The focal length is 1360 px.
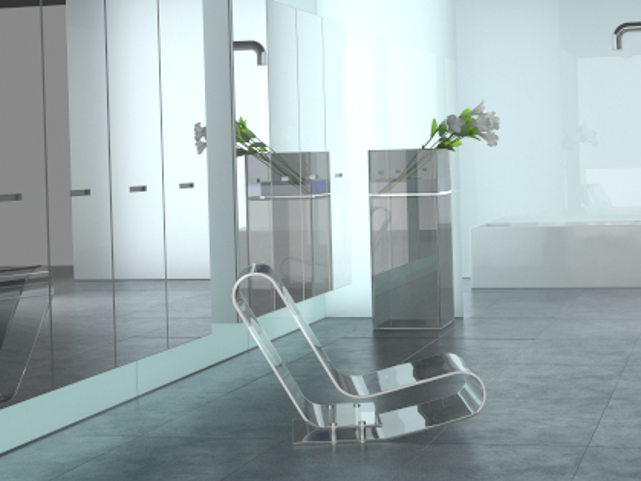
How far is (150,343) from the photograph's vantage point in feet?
25.1

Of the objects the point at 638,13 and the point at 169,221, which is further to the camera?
the point at 638,13

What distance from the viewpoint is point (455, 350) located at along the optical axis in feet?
32.8

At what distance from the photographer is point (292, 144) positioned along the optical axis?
33.2 ft

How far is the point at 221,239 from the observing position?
29.7ft

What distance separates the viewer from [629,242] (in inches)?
552

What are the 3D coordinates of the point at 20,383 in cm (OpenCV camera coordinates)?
(-136, 65, 630)

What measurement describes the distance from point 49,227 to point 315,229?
428 cm

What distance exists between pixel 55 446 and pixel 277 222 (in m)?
3.12

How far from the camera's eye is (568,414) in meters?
7.38

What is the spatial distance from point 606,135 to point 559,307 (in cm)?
338

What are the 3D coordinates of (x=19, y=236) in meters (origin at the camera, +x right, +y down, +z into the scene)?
(-1.37, -0.02, 6.28)

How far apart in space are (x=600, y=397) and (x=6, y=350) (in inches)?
137

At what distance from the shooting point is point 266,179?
9.55 meters

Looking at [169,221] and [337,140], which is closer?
[169,221]

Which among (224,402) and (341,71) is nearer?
(224,402)

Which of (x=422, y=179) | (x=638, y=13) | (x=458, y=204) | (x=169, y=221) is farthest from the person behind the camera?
(x=638, y=13)

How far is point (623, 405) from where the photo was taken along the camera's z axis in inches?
299

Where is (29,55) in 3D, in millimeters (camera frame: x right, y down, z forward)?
(-1348, -860, 6377)

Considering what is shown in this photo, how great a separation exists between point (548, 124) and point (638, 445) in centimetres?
916

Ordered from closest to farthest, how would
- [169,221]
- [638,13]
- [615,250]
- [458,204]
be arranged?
[169,221], [458,204], [615,250], [638,13]

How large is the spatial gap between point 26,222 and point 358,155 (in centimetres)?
599

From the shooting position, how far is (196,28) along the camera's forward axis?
8326 mm
